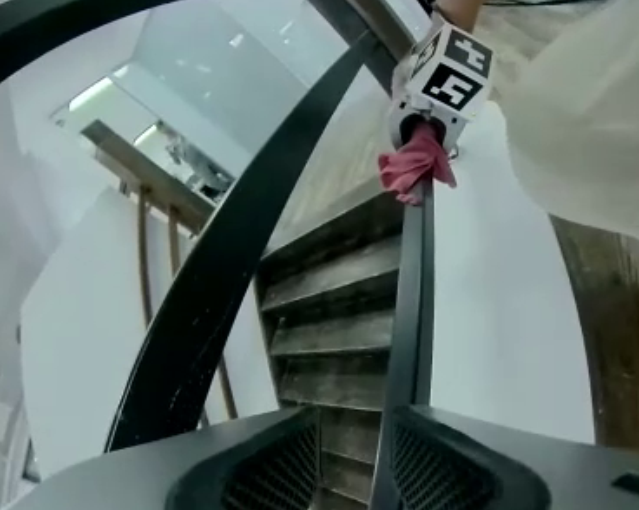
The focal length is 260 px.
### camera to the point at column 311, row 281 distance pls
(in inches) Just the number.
54.9

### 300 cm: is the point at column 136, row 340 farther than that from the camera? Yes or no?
no

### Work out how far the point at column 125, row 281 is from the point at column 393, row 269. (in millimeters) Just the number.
1411

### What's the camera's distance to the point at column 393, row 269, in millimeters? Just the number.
977

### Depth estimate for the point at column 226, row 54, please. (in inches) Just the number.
100.2

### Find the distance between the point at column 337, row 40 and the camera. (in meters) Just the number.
2.191

